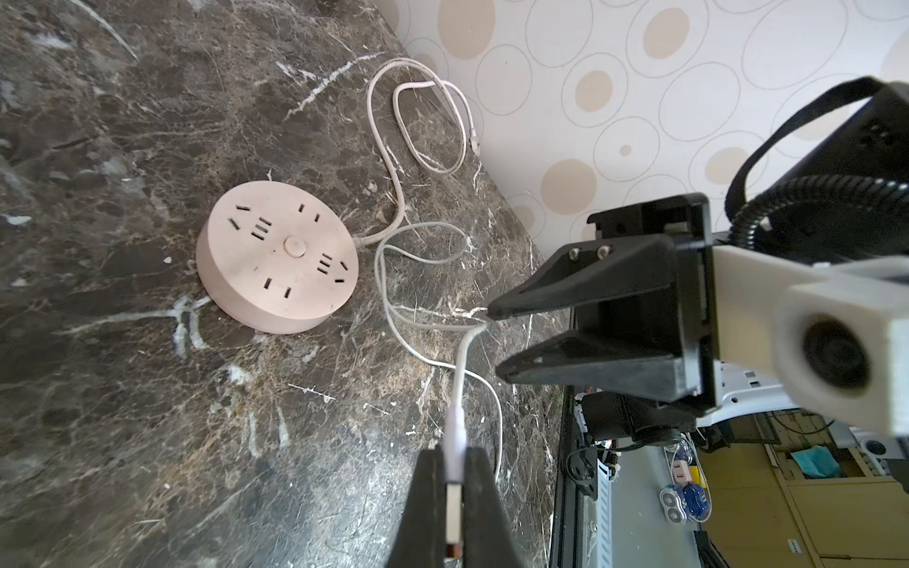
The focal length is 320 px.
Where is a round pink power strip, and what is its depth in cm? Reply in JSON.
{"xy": [276, 251], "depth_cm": 21.2}
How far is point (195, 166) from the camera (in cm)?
22.4
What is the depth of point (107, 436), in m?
0.15
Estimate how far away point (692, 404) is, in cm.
15.9
